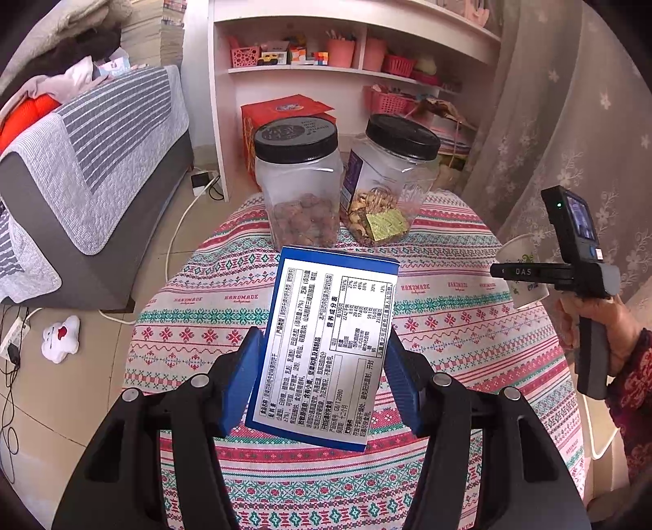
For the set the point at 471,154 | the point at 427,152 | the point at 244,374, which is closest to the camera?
the point at 244,374

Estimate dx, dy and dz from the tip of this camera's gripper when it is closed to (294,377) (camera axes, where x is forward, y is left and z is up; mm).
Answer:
(-28, 12, -13)

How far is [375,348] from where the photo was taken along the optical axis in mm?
109

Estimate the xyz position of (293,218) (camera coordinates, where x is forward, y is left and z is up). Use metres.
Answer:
(0.286, 0.033, 0.059)

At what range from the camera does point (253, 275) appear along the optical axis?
310mm

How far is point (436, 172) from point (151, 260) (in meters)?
0.747

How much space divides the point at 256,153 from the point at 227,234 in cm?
17.7

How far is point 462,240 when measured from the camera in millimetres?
385

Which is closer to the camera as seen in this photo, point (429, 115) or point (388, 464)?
point (388, 464)

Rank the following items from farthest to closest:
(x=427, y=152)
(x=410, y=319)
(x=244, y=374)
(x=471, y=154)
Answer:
(x=471, y=154), (x=410, y=319), (x=427, y=152), (x=244, y=374)

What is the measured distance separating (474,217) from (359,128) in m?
0.870

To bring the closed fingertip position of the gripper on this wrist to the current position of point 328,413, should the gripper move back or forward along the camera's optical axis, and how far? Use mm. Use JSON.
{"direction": "back", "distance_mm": 33}

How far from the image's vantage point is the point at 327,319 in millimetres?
112

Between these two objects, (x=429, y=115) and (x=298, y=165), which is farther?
(x=429, y=115)

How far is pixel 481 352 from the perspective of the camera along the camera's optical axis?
10.01 inches

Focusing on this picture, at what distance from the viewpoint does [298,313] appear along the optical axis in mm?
114

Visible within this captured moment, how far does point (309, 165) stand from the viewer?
23.4 centimetres

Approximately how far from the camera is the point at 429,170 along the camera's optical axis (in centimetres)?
26.4

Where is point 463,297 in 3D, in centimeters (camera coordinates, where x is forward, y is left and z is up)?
(30.6, -19.7, -3.8)

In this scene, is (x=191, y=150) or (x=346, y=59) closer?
(x=346, y=59)

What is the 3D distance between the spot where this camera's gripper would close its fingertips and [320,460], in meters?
0.145

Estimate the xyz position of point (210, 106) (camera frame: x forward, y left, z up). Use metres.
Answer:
(0.839, 0.479, 0.705)

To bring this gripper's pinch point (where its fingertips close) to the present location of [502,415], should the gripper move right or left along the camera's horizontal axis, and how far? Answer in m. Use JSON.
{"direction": "right", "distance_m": 0.054}

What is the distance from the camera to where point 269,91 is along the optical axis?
85.9 centimetres

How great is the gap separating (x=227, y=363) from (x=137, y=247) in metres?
0.679

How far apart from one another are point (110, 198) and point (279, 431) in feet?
1.959

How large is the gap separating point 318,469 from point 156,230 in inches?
32.37
